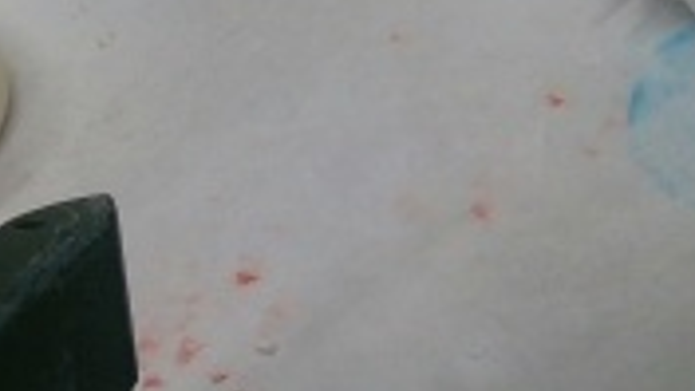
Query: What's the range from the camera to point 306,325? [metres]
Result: 0.155 meters
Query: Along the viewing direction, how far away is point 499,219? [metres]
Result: 0.157 meters
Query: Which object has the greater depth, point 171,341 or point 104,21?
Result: point 104,21
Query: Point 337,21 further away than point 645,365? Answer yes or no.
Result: yes
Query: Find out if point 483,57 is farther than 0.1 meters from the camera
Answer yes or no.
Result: yes
